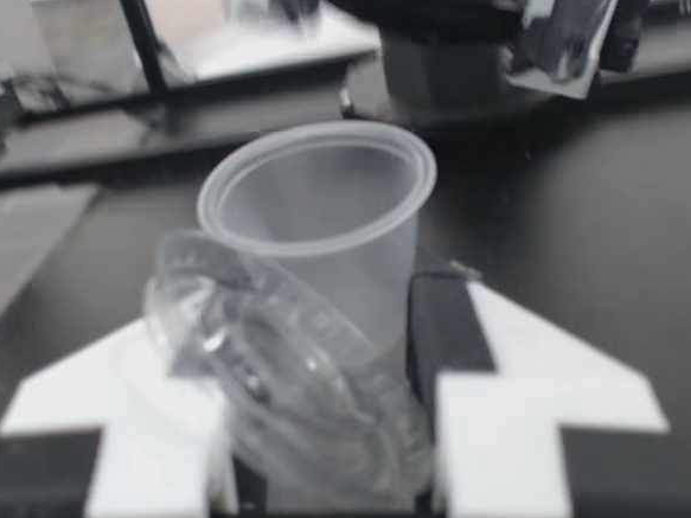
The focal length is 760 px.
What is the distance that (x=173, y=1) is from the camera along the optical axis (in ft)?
2.719

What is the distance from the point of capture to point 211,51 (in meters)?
0.878

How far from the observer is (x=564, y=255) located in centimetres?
42.7

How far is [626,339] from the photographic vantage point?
356 mm

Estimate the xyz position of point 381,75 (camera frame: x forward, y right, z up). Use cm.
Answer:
(66.9, 3.1, 16.2)

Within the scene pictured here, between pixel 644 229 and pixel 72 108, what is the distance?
0.666 metres

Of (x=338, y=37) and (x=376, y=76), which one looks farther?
(x=338, y=37)

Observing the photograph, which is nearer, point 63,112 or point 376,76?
point 376,76

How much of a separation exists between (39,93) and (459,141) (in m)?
0.546

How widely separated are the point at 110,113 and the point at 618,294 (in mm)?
640

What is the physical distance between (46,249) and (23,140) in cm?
30.5

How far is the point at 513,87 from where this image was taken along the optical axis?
0.564 metres

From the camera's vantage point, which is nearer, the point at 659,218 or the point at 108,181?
the point at 659,218

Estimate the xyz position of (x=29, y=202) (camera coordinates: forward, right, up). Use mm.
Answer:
(679, -286, 52)

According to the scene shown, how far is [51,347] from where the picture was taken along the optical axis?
45.6 cm

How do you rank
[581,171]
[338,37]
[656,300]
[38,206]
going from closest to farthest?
[656,300]
[581,171]
[38,206]
[338,37]

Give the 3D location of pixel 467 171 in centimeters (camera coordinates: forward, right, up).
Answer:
(54.2, 8.7, 6.3)

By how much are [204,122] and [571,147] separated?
37.8cm

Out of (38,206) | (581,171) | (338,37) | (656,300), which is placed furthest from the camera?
(338,37)

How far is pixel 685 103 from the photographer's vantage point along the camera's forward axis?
0.556 meters

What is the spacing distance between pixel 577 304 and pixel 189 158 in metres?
0.395

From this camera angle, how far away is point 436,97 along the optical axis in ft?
1.890

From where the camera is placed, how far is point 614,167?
50.0 cm
